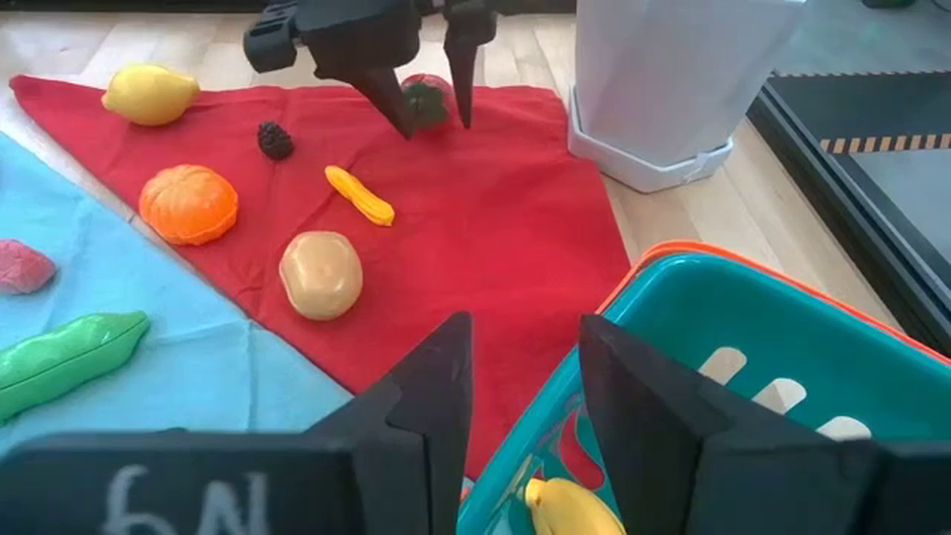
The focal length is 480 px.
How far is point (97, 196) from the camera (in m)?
0.32
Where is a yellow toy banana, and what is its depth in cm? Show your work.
Location: (569, 511)
Endpoints: (528, 506), (607, 506)
Apparent size = 607 − 528 = 79 px
Actual size ≈ 3.3 cm
Distance = focal length × actual size / apparent size = 480 × 3.3 / 79 = 20.1 cm
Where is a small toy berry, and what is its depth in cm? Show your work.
Location: (275, 143)
Endpoints: (259, 127), (287, 155)
Apparent size = √((287 − 259)² + (155 − 127)²) = 40 px
Actual size ≈ 2.7 cm
Distance = focal length × actual size / apparent size = 480 × 2.7 / 40 = 32.4 cm
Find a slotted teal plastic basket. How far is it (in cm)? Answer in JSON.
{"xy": [702, 305], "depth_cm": 21.0}
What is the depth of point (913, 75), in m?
2.11
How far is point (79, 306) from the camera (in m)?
0.27
